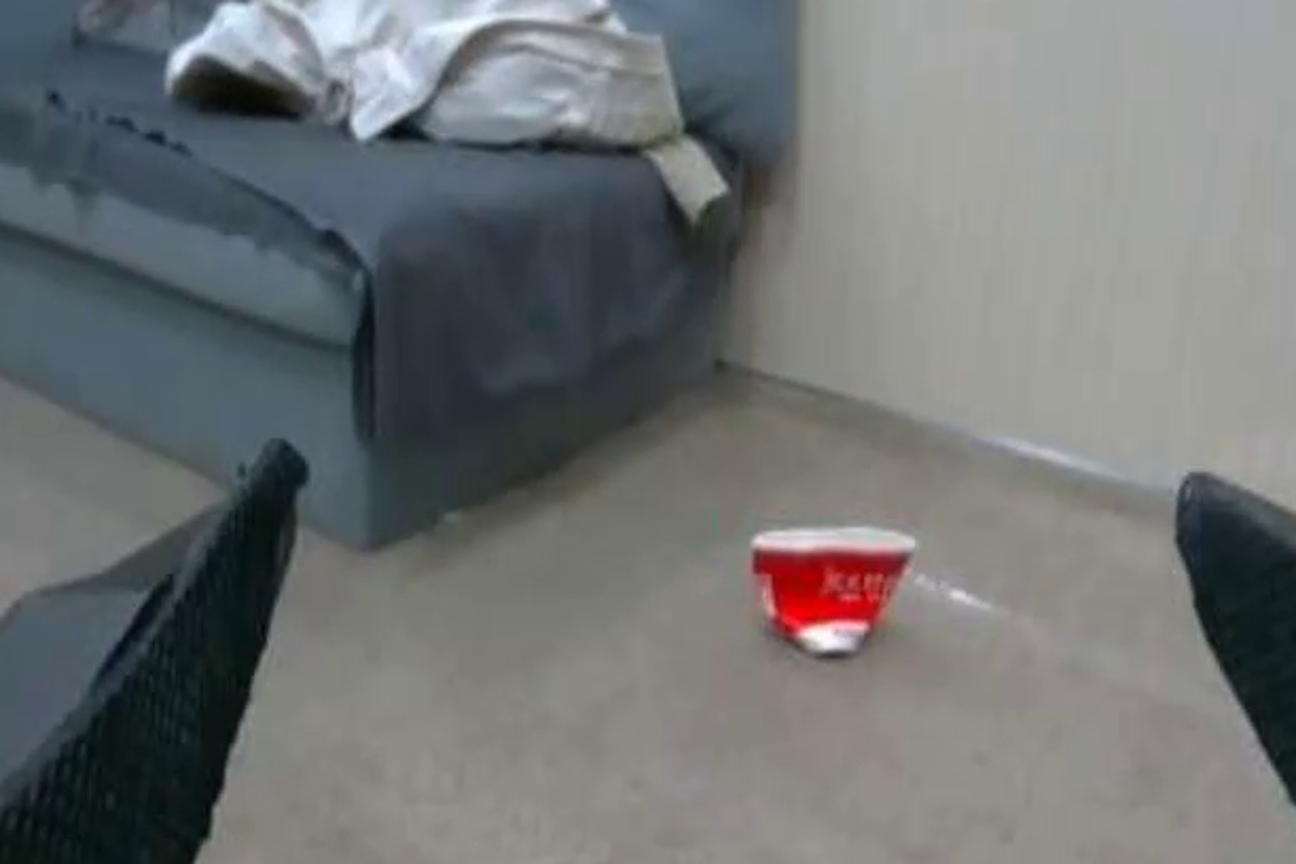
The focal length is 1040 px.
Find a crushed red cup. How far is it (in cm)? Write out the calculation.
Pixel: (826, 579)
Opposite edges: (761, 591), (892, 591)
Span in pixels = 892 - 761 = 131 px
Actual span: about 12.7 cm
Depth = focal length * actual span / span in pixels = 1040 * 12.7 / 131 = 100.8 cm
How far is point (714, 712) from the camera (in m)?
0.907
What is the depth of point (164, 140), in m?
1.117
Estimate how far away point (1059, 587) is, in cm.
114.1
